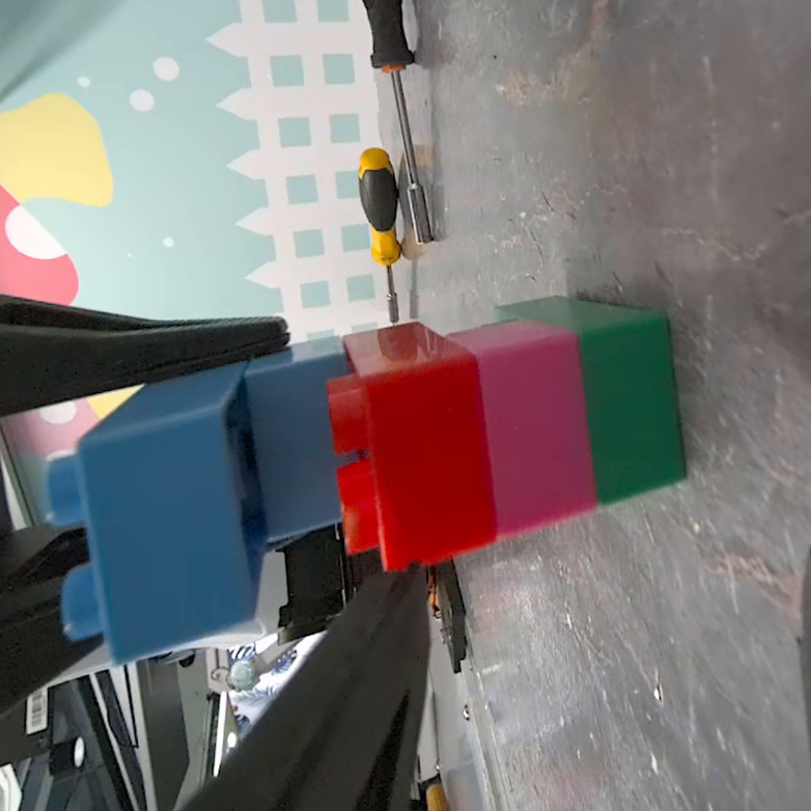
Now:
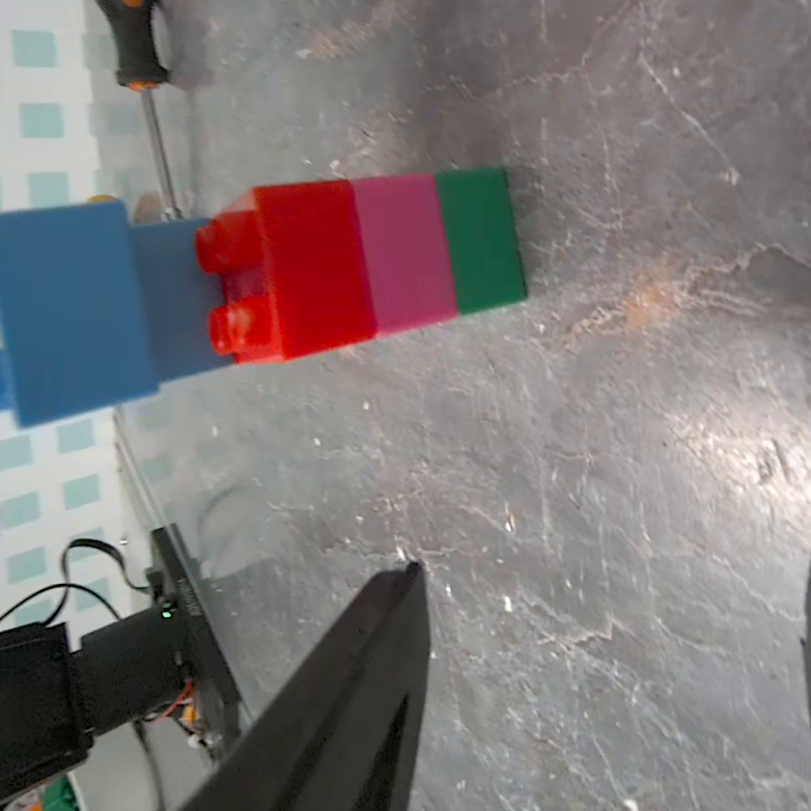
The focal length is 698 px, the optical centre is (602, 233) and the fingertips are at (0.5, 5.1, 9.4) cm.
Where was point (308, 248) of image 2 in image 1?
[419, 438]
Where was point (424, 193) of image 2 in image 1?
[564, 357]
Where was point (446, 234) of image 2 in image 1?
[588, 408]
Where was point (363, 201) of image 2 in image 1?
[488, 374]
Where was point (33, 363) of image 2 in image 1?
[124, 596]
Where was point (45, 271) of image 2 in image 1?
[137, 492]
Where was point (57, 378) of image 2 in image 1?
[146, 610]
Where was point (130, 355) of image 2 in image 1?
[216, 581]
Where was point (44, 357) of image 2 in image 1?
[134, 588]
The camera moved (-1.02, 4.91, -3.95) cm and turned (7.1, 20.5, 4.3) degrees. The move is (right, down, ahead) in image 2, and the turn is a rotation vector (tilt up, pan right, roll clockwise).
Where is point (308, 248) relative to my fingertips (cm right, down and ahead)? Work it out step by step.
Match in image 1: (419, 438)
Lens distortion: small
Corrected for the turn = (419, 438) rotated by (-7.1, -20.5, -4.3) degrees = (115, 613)
Disparity in y = 613 - 248 = 365 px
Pixels from centre = 613 - 233 = 380 px
Depth = (focal length * move down - pixels from centre * move ahead) / disparity = (698 * 4.91 - 380 * (-3.95)) / 365 = (3427.18 - (-1501)) / 365 = 4928.18 / 365 = 13.5 cm
Right of the camera = (x - centre x) * depth / focal length = (308 - 602) * 13.5 / 698 = -5.7 cm
Down from the camera = (y - centre y) * depth / focal length = (248 - 233) * 13.5 / 698 = 0.3 cm
Offset = (right, down, depth) - fingertips = (-5.7, 0.3, 13.5) - (0.5, 5.1, 9.4) = (-6.2, -4.8, 4.1) cm
Between the fingers? no
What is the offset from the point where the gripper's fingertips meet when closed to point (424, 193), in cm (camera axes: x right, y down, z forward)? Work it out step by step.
Match in image 1: (564, 357)
Lens distortion: small
Corrected for the turn = (564, 357) rotated by (-7.1, -20.5, -4.3) degrees = (306, 478)
Disparity in y = 478 - 193 = 285 px
Pixels from centre = 478 - 233 = 245 px
Depth = (focal length * move down - pixels from centre * move ahead) / disparity = (698 * 4.91 - 245 * (-3.95)) / 285 = (3427.18 - (-967.75)) / 285 = 4394.93 / 285 = 15.4 cm
Right of the camera = (x - centre x) * depth / focal length = (424 - 602) * 15.4 / 698 = -3.9 cm
Down from the camera = (y - centre y) * depth / focal length = (193 - 233) * 15.4 / 698 = -0.9 cm
Offset = (right, down, depth) - fingertips = (-3.9, -0.9, 15.4) - (0.5, 5.1, 9.4) = (-4.4, -6.0, 6.0) cm
Between the fingers? no
